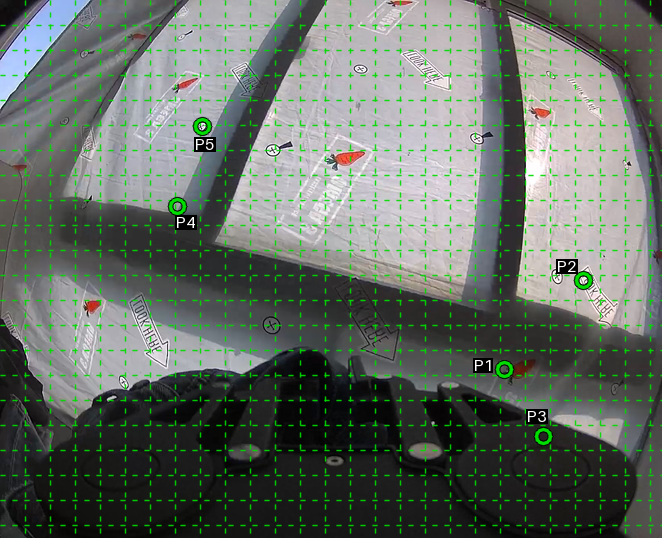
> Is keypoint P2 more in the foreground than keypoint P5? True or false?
true
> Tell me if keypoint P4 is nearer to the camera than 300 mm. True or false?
false
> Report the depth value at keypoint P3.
53 mm
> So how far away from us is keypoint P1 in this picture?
475 mm
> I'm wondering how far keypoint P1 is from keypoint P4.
689 mm
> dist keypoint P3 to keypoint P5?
722 mm
